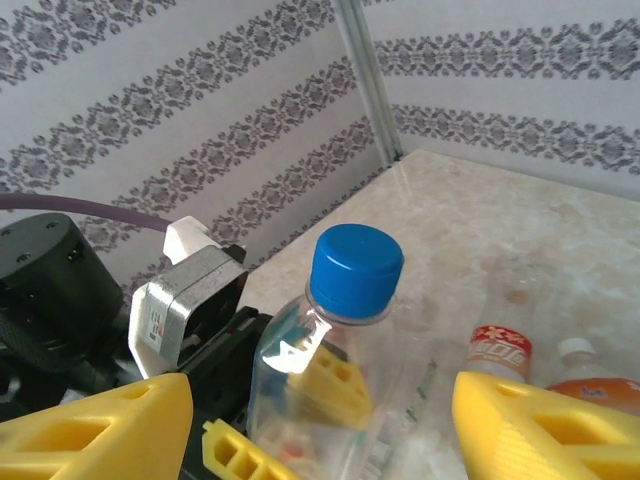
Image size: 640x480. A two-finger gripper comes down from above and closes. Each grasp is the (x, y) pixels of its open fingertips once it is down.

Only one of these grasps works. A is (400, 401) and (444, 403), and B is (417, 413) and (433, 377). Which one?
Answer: A

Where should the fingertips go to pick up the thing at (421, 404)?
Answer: [[408, 391], [441, 404]]

